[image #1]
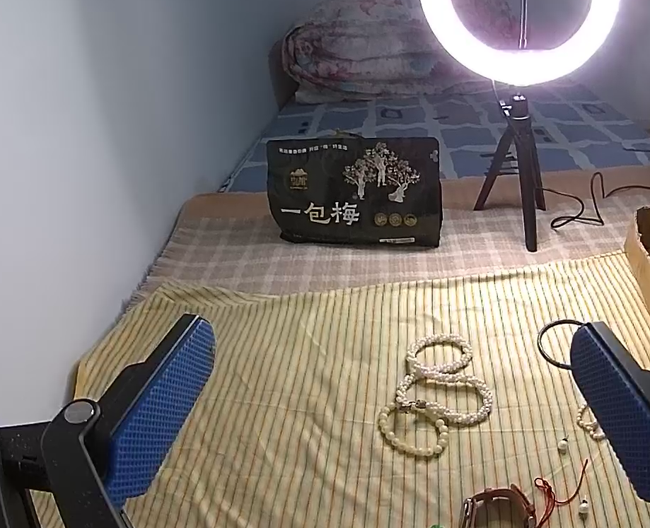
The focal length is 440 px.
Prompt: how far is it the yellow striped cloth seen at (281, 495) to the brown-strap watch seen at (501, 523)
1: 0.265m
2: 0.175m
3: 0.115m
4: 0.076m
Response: 2

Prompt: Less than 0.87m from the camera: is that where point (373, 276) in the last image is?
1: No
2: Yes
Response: 2

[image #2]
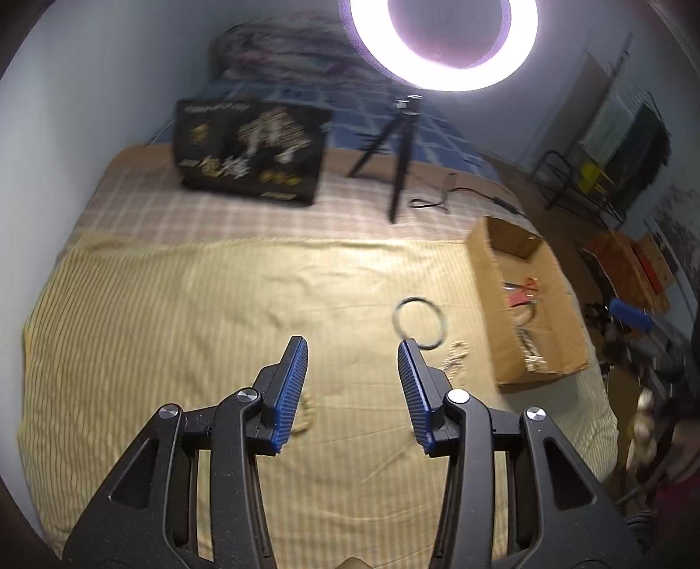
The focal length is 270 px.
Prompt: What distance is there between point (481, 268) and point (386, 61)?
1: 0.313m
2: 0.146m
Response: 1

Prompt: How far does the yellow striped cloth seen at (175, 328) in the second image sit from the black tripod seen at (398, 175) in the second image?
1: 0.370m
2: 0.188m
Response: 1

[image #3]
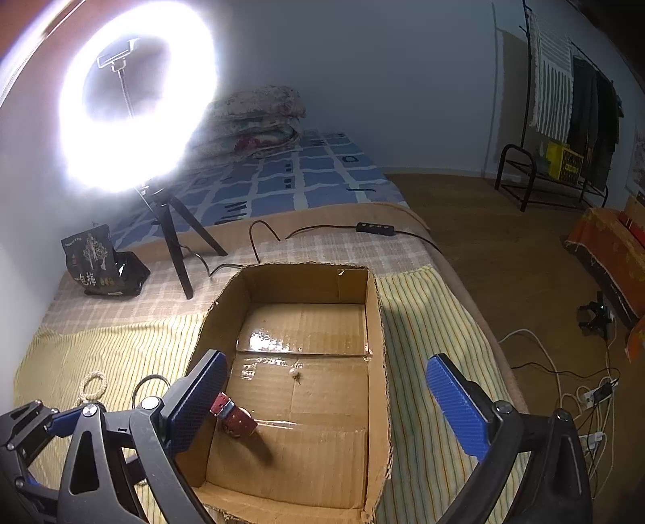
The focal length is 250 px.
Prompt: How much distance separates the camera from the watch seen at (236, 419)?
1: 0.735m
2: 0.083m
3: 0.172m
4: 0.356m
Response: 3

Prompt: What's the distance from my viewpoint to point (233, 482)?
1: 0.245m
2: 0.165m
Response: 2

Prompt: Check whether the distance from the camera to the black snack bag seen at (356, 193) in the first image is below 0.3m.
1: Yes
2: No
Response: 2

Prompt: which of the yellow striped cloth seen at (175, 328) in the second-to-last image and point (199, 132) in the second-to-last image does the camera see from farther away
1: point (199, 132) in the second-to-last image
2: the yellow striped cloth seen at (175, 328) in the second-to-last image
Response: 1

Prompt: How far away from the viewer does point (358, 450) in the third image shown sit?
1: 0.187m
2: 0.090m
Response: 1

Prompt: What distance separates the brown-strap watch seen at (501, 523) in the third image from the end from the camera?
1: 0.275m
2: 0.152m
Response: 1

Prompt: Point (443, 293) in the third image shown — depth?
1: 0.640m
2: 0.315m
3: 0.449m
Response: 2

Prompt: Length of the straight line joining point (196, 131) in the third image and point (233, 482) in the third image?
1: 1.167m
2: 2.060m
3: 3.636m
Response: 1

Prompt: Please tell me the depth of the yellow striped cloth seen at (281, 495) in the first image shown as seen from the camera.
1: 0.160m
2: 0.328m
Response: 2

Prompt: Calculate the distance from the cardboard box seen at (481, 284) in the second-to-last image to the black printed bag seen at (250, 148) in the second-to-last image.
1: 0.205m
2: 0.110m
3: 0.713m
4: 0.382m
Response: 4

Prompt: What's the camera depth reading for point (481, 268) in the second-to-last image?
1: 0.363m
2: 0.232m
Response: 1

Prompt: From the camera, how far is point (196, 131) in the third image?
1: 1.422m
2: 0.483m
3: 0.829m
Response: 3

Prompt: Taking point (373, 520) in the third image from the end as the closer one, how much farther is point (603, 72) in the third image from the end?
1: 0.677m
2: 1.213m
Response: 2

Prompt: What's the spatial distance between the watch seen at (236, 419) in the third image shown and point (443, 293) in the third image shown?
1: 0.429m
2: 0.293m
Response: 2

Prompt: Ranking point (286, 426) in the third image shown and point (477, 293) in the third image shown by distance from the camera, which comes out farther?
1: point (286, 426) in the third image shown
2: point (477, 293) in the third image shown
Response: 2

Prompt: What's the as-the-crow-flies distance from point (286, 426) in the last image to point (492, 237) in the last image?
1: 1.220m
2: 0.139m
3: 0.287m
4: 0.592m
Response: 1

